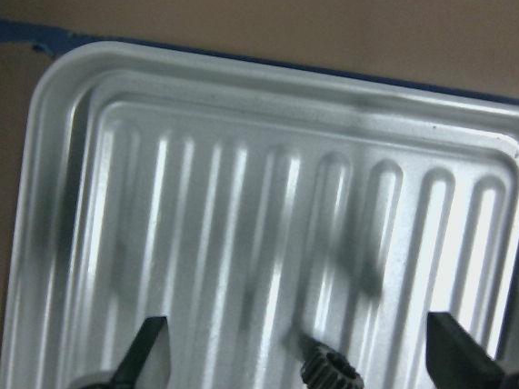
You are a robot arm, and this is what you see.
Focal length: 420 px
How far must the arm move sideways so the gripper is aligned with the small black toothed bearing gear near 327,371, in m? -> 0.011m to the right, approximately.
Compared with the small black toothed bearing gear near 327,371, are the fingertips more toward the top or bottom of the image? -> The fingertips are closer to the top edge than the small black toothed bearing gear near 327,371.
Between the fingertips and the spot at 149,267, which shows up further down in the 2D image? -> In the 2D image, the fingertips appear further down.
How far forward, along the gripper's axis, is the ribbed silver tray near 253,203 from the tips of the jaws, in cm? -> 0.6cm forward.
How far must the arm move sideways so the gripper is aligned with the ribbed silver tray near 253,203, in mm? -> Roughly 16mm to the left.
